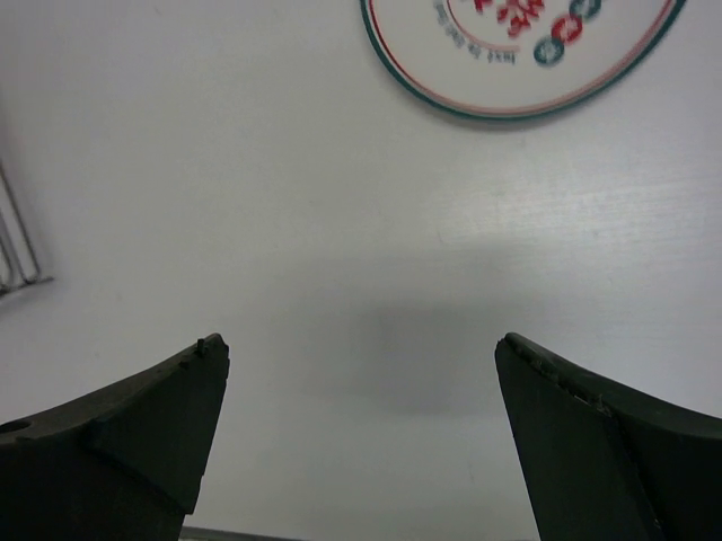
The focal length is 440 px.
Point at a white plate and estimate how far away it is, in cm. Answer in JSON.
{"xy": [480, 59], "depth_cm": 28.1}
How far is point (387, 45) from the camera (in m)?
0.291
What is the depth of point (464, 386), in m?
0.308
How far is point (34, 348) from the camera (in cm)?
41.0
